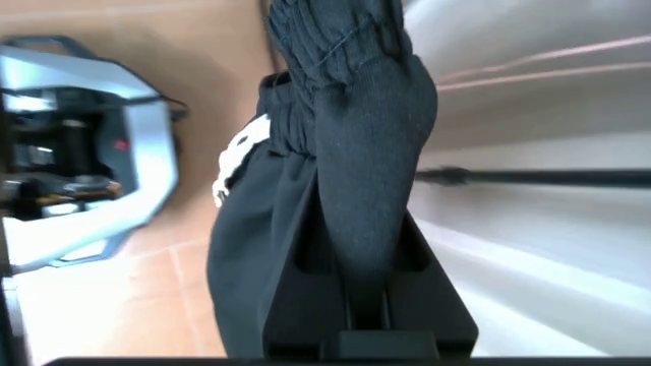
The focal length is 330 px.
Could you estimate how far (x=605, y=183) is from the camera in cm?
33.4

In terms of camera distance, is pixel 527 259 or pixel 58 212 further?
pixel 58 212

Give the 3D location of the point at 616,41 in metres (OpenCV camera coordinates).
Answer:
(0.429, -0.211, 0.475)

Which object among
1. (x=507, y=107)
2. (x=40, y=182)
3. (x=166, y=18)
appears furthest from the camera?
(x=166, y=18)

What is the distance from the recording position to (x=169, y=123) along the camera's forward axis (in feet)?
3.102

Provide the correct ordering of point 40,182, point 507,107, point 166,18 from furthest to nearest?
point 166,18, point 40,182, point 507,107

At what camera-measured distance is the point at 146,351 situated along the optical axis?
3.907ft

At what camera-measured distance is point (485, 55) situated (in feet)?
2.296

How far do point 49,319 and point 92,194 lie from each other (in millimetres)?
517

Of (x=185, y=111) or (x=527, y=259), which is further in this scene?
(x=185, y=111)

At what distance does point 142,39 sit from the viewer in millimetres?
1128

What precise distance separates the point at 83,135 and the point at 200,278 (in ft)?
2.035

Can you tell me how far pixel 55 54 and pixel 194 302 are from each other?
90.2 cm

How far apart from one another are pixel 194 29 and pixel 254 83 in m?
0.277

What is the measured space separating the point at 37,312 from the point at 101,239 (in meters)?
0.450

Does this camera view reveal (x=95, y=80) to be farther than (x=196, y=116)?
No

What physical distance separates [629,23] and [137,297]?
1458 mm

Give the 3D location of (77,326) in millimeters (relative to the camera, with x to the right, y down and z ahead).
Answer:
(-855, 494, 1127)

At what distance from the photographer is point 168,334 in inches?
47.69

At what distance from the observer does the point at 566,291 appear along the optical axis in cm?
64.5

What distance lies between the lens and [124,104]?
2.977 ft

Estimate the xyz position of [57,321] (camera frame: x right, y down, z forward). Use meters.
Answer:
(-0.911, 0.468, 1.108)

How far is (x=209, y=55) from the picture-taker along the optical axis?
119.2cm
